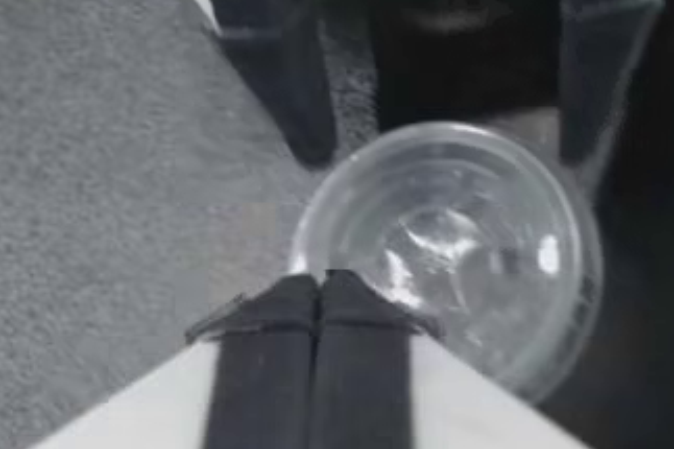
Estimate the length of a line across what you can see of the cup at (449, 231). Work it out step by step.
True size ~ 4.5 cm
Opposite edges: (335, 169), (595, 311)
Apparent size = sqrt((595 - 335)**2 + (311 - 169)**2) = 296 px
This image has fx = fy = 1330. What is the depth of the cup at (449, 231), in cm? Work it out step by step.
Depth = focal length * true size / apparent size = 1330 * 4.5 / 296 = 20.2 cm
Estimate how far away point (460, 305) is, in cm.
19.6
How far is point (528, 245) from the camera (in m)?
0.194
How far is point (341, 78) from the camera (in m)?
0.246
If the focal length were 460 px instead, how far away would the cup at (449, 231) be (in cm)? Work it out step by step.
Depth = focal length * true size / apparent size = 460 * 4.5 / 296 = 7.0 cm
